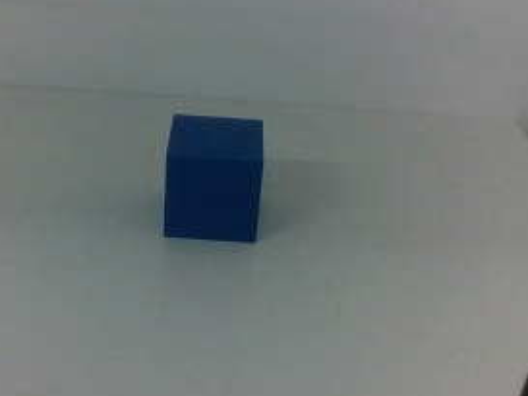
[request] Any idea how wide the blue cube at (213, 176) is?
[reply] 5.0 centimeters wide.
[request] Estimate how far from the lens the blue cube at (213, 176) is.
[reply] It's about 45.6 centimeters away.
